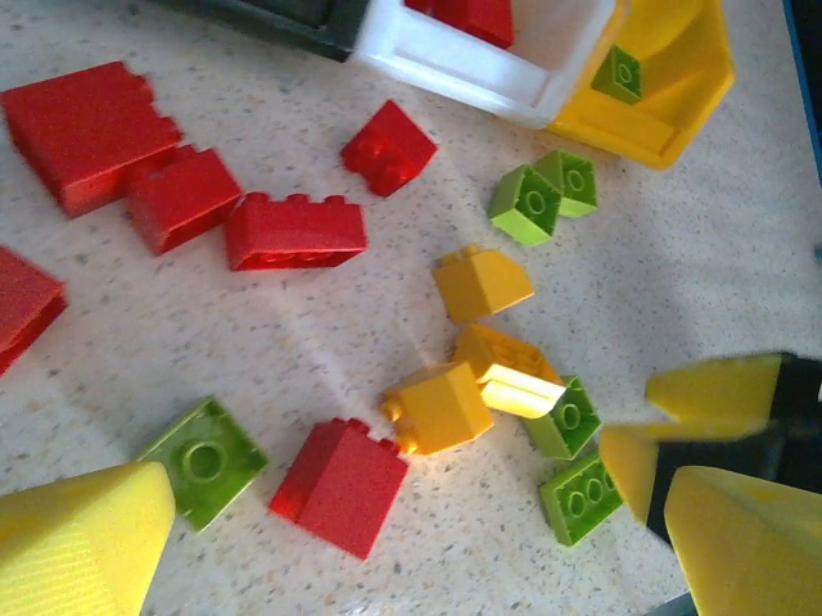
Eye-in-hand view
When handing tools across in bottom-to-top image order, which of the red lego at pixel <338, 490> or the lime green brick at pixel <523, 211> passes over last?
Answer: the lime green brick
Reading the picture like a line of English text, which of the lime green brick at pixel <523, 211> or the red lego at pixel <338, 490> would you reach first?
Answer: the red lego
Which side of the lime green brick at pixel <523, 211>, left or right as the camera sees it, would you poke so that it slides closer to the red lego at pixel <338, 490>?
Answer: right
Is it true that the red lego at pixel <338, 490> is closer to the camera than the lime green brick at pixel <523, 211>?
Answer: yes
